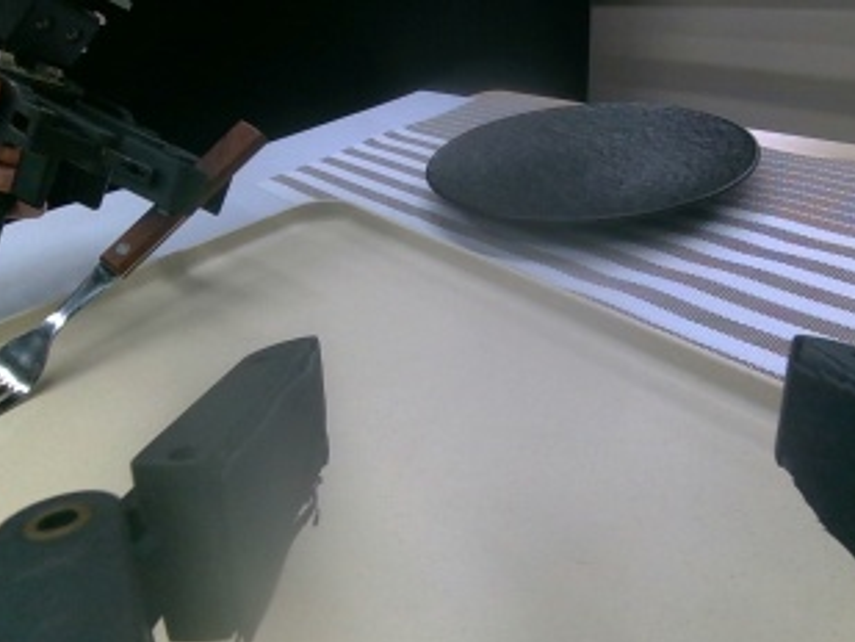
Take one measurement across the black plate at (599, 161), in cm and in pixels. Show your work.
Physical size ≈ 20.0 cm
Opposite edges: (427, 173), (758, 153)
Apparent size = √((758 − 427)² + (173 − 153)²) = 332 px
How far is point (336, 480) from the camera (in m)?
0.208
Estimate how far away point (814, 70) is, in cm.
130.0
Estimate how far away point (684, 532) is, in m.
0.175
